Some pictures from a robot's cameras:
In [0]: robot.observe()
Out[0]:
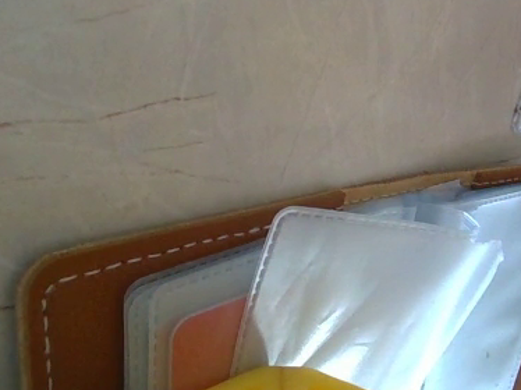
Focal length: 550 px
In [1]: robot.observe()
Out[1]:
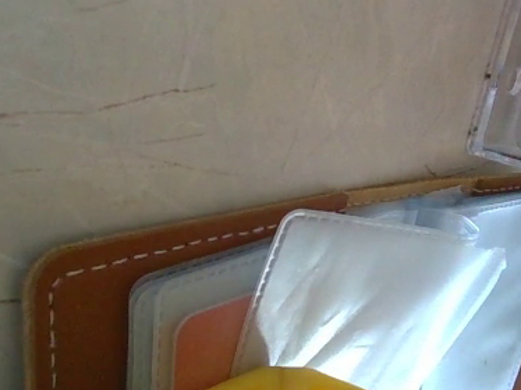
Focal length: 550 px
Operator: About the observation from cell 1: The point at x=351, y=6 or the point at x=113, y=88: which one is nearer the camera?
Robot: point at x=113, y=88
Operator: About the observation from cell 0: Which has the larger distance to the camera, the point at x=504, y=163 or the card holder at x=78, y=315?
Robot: point at x=504, y=163
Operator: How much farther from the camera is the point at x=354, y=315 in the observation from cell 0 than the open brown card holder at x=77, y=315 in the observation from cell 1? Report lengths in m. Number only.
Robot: 0.025
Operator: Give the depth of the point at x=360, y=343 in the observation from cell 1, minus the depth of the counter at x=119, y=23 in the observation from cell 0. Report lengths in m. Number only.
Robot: 0.036
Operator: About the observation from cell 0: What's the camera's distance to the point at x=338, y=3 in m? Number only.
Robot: 0.087
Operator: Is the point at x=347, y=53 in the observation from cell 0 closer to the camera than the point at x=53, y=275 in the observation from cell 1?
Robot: no
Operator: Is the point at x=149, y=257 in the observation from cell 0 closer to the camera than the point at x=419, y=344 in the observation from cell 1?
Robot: yes
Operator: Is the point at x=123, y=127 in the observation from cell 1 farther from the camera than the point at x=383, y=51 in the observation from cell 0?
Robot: no
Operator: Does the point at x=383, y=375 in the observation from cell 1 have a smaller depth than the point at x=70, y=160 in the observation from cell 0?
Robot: no
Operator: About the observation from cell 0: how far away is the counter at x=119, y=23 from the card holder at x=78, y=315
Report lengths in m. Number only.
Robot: 0.037
